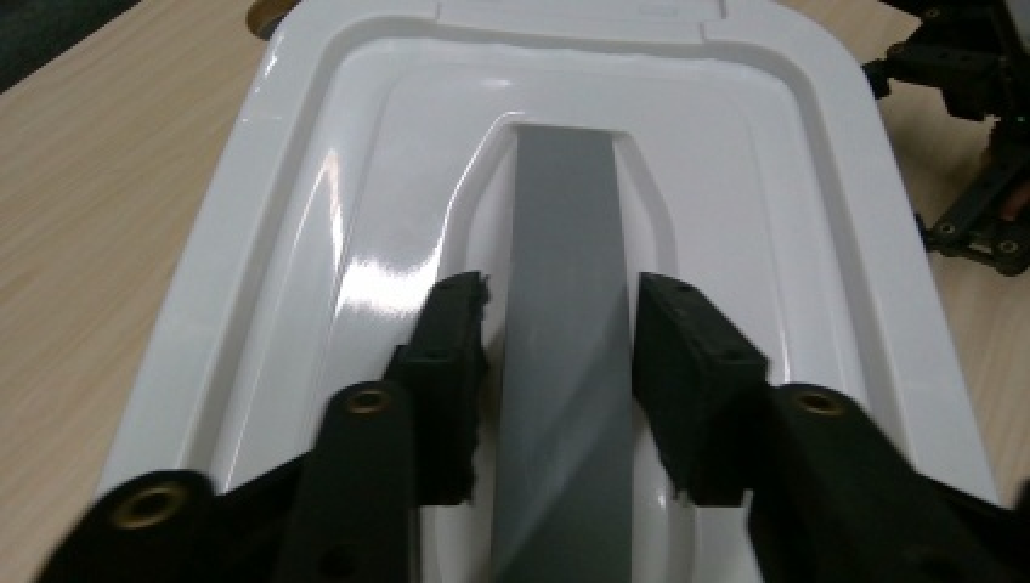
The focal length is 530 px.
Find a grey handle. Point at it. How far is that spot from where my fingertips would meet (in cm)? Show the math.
Where the fingertips would meet: at (560, 326), depth ~ 11.4 cm
Grey handle: at (564, 317), depth ~ 9.5 cm
Ahead = object depth - fingertip depth = 9.5 - 11.4 = -1.9 cm
Right of the fingertips ~ -0.1 cm
Down from the fingertips ~ -0.3 cm
Total distance = sqrt(ahead**2 + right**2 + down**2) = sqrt((-1.9)**2 + (-0.1)**2 + (-0.3)**2) = 1.9 cm
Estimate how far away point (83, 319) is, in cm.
25.3
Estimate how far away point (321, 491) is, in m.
0.053
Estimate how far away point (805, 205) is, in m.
0.125
